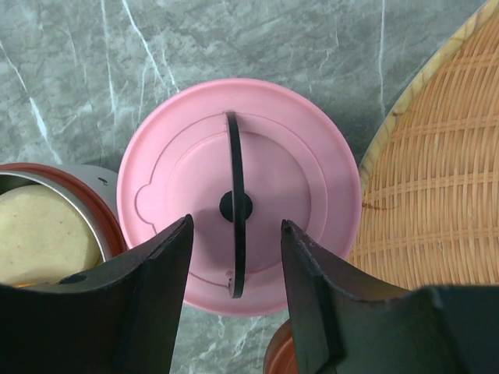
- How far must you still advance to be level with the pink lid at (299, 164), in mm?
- ~22 mm
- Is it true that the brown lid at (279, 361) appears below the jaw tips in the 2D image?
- yep
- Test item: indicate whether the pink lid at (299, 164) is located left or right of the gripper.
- right
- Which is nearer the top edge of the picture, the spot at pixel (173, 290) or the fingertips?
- the fingertips
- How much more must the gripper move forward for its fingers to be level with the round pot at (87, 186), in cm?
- ~2.5 cm
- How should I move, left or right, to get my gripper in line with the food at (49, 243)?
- left
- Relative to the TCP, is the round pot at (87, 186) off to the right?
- nope
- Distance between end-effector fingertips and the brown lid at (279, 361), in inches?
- ~5.3 in
